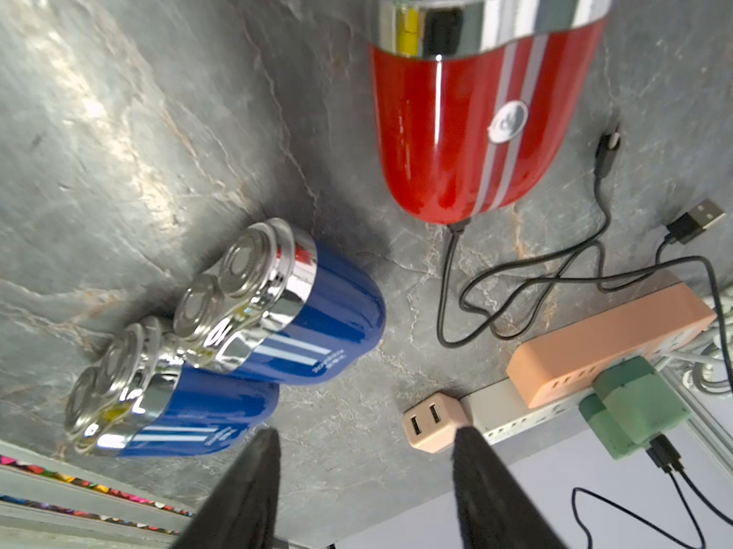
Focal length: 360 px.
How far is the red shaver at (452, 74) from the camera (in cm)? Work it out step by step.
Physical span ≈ 5.2 cm
Edges: (371, 74), (586, 74)
Span in pixels = 586 − 371 = 215 px
Distance from the camera = focal length × physical span / span in pixels = 360 × 5.2 / 215 = 8.7 cm
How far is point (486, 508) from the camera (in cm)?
7.0
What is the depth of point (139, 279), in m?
0.126
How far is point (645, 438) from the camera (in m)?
0.256
